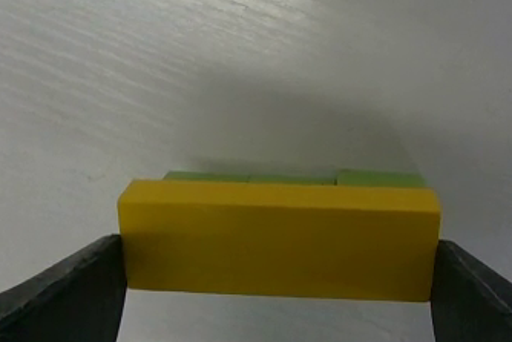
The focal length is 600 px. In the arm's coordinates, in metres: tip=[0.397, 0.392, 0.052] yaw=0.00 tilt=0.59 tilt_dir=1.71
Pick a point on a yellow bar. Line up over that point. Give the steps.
Yellow bar: at (196, 235)
Going straight down, the gripper lands at: (276, 253)
Error right in the picture ≈ -0.018 m
Error up in the picture ≈ 0.007 m
Picture right, in the arm's axes = (cos(yaw), sin(yaw)) = (cos(0.00), sin(0.00)) = (1.000, 0.000)
Picture up, in the arm's axes = (-sin(yaw), cos(yaw)) = (0.000, 1.000)
Move = error right · picture right + error up · picture up = -0.018 · (1.000, 0.000) + 0.007 · (0.000, 1.000) = (-0.018, 0.007) m
Target = tip + move = (0.397, 0.392) + (-0.018, 0.007) = (0.379, 0.399) m
Distance to move = √((-0.018)² + 0.007²) = 0.019 m
Lined up before the move (within 0.02 m)? 0.019 < 0.02, so yes
